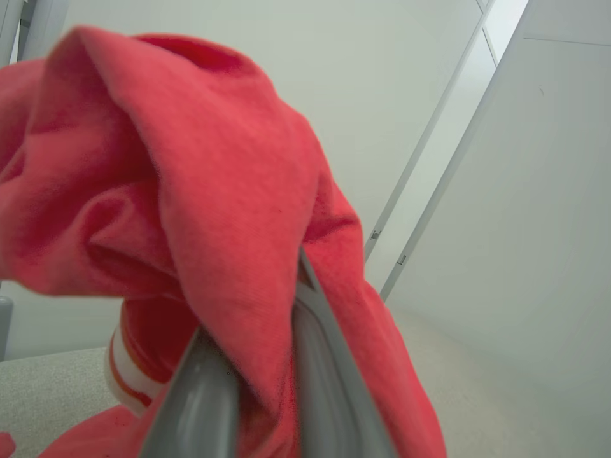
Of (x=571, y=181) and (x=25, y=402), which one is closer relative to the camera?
(x=25, y=402)

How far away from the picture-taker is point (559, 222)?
82.7 centimetres

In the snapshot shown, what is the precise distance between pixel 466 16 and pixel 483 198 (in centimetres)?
53.2

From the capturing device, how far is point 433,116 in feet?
3.513

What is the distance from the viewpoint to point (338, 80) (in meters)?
0.717

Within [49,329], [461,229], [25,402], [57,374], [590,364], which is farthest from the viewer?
[461,229]

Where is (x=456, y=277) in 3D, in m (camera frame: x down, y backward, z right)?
(0.145, -0.989, 0.452)

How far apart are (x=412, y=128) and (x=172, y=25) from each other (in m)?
0.791

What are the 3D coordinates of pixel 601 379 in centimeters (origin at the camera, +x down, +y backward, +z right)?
(34.2, -73.8, 67.3)

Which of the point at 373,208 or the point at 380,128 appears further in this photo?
the point at 373,208

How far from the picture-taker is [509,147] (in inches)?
36.49

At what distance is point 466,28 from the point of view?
37.72 inches

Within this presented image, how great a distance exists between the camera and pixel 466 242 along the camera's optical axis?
982 millimetres

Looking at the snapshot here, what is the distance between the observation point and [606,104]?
79.2 cm

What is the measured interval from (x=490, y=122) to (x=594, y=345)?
0.634 meters

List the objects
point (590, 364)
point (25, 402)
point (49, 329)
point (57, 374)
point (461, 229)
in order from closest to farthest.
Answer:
point (25, 402) < point (57, 374) < point (49, 329) < point (590, 364) < point (461, 229)

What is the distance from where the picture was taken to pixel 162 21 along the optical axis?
435 mm

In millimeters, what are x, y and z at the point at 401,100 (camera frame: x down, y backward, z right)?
(-368, -911, 273)

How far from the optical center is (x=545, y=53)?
2.904ft

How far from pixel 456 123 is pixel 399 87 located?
0.994 ft

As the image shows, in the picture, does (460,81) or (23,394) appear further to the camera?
(460,81)

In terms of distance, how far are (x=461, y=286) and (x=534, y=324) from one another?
0.648 ft

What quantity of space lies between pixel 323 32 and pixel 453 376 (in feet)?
2.345
